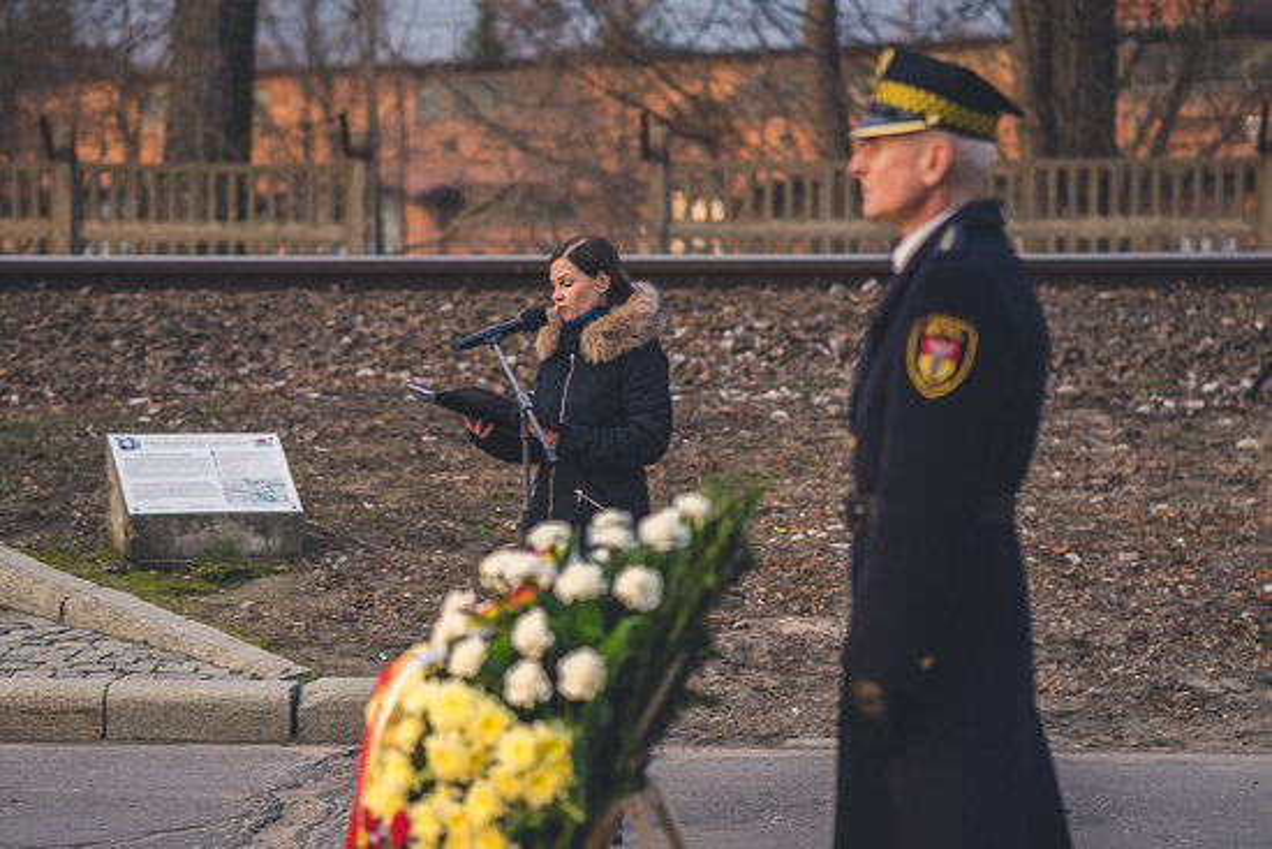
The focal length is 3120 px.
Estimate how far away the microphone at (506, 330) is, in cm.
953.1
